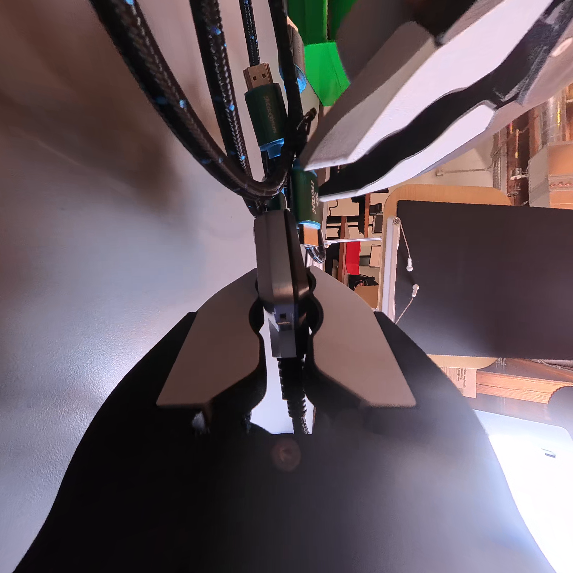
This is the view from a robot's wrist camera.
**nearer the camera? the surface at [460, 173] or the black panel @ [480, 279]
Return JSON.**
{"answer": "black panel @ [480, 279]"}

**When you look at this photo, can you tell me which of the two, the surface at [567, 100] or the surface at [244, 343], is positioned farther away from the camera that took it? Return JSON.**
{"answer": "surface at [567, 100]"}

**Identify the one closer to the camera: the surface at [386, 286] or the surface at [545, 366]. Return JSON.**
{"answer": "surface at [386, 286]"}

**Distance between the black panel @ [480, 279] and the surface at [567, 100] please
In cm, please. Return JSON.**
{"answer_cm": 472.8}

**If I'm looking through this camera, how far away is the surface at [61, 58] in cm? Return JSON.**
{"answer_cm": 8.7}

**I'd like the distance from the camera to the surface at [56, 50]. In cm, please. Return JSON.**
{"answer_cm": 8.6}

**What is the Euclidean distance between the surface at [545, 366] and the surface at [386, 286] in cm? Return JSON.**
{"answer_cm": 375.9}

